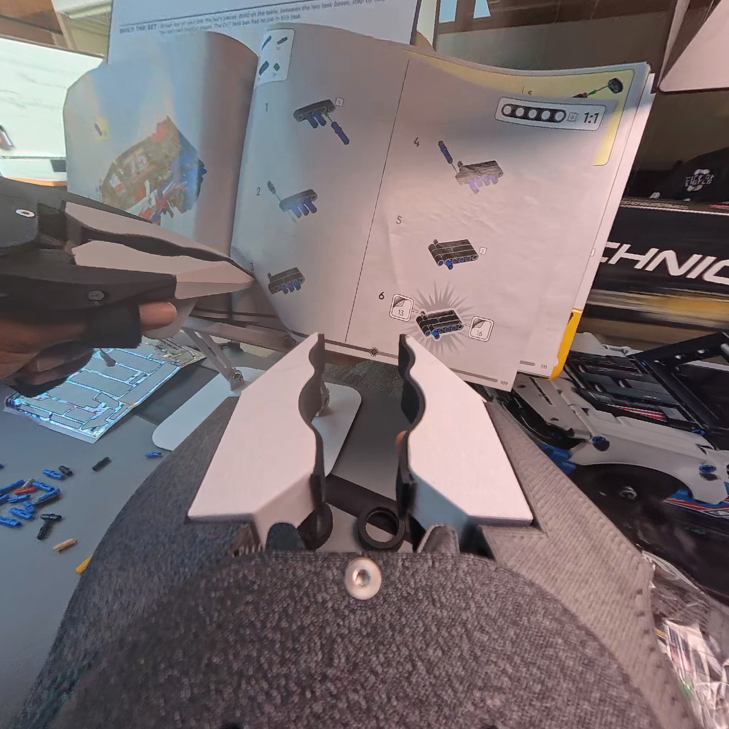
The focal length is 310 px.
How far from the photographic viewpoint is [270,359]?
20.18 inches

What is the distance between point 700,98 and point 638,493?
4010 mm

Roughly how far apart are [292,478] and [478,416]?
5.3 centimetres

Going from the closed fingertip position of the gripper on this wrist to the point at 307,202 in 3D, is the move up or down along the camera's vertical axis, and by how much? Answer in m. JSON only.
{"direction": "up", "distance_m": 0.094}

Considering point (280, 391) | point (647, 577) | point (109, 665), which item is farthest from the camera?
point (647, 577)

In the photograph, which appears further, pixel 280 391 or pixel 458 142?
pixel 458 142

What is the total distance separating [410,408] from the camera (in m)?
0.106

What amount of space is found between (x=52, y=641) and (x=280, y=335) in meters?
0.265

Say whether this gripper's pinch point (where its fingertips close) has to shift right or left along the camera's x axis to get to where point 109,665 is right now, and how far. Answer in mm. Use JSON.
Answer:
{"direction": "left", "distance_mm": 34}

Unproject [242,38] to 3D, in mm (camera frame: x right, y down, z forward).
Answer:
(-94, -251, 235)

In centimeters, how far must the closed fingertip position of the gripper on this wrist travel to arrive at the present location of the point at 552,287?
14.4

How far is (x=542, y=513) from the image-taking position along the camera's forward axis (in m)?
0.063

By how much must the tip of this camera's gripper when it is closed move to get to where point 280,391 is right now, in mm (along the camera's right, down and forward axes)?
(-26, 23, -56)

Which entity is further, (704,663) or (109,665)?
(704,663)

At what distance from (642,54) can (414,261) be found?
367.3 cm

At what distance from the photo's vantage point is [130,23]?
0.874ft

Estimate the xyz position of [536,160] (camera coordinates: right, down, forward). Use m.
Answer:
(0.112, -0.133, 0.199)

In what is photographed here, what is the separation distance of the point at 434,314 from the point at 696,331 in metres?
0.155

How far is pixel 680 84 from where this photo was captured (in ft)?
0.542

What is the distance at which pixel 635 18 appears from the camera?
7.698ft

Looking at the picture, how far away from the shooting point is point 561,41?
8.395 feet

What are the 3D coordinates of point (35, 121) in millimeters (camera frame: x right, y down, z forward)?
(-2138, -1578, 1988)

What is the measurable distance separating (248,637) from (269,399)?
58 millimetres

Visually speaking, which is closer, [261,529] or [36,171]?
[261,529]

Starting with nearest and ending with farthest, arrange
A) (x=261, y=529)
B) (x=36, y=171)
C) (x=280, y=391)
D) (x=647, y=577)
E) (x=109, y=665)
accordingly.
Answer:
(x=109, y=665) → (x=261, y=529) → (x=280, y=391) → (x=647, y=577) → (x=36, y=171)

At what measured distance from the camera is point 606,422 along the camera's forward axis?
239 millimetres

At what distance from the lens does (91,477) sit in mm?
321
